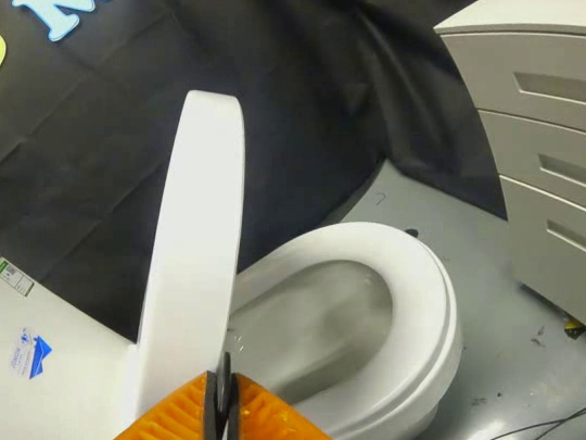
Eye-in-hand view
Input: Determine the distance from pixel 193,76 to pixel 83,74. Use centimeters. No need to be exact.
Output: Approximately 31 centimeters.
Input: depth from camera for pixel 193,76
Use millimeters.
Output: About 893 millimeters from the camera.
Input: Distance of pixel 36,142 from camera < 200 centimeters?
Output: Yes.
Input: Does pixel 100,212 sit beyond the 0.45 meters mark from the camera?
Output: Yes.
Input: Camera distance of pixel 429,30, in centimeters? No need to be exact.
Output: Approximately 80 centimeters.
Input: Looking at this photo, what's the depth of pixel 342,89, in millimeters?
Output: Its depth is about 1093 millimeters.
